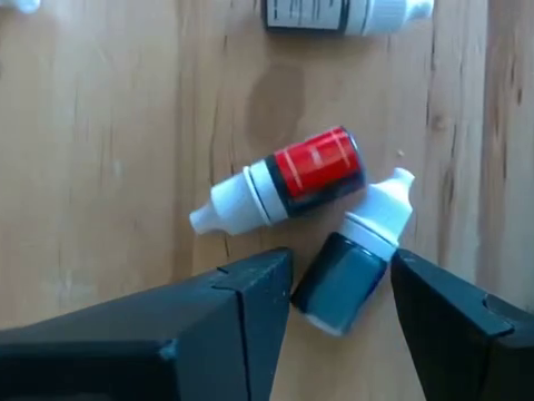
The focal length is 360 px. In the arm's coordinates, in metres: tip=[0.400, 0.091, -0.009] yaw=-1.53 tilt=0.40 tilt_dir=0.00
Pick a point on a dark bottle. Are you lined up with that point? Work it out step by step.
Dark bottle: pixel (355, 264)
Spot straight below the gripper: (346, 261)
Gap right in the image ≈ 0.000 m
Gap up in the image ≈ 0.001 m
Image right, in the arm's axes = (cos(yaw), sin(yaw)) = (cos(-1.53), sin(-1.53)) = (0.041, -0.999)
Image up, in the arm's axes = (-sin(yaw), cos(yaw)) = (0.999, 0.041)
Move = gap right · image right + gap up · image up = 0.000 · (0.041, -0.999) + 0.001 · (0.999, 0.041) = (0.001, 0.000) m
Target = tip + move = (0.400, 0.091) + (0.001, 0.000) = (0.401, 0.091) m
Distance to move = √(0.001² + 0.000²) = 0.001 m
Lined up (within 0.02 m)? 0.001 < 0.02, so yes
